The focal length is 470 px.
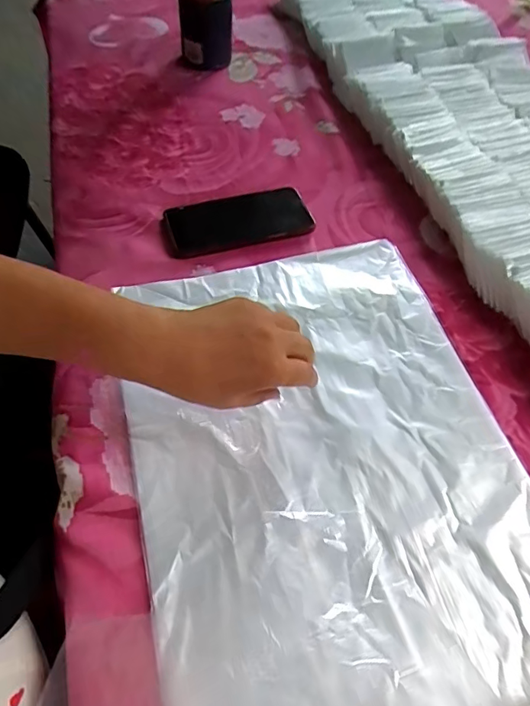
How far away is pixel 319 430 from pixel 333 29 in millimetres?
634

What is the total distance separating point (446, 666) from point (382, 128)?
58.3 centimetres

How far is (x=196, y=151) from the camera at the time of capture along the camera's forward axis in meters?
0.611

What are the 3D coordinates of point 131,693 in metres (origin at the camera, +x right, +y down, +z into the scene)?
(-0.084, 0.213, 0.296)

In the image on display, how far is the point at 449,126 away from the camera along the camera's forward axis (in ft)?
1.946

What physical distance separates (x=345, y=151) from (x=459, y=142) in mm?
142

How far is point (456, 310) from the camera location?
0.489m

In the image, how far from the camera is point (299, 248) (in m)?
0.530

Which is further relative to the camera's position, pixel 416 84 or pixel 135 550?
pixel 416 84

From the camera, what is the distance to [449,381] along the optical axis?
43.5cm

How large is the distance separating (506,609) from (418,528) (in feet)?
0.248

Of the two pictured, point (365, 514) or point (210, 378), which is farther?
point (365, 514)

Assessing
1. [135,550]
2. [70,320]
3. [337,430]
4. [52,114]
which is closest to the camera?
[70,320]

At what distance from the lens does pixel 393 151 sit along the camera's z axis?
60.9 centimetres

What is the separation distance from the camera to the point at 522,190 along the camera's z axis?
53.1 centimetres

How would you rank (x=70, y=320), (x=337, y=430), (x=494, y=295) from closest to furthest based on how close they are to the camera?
(x=70, y=320), (x=337, y=430), (x=494, y=295)

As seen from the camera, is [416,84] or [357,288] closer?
[357,288]

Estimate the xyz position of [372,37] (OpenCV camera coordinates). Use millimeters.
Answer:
(154, -452, 677)

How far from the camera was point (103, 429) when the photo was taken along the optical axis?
0.401m

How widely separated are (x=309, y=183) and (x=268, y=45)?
11.26 inches

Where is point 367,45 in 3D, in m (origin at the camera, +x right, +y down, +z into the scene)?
(0.144, -0.435, 0.668)

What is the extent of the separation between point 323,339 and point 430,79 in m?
0.436

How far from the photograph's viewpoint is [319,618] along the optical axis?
1.033ft
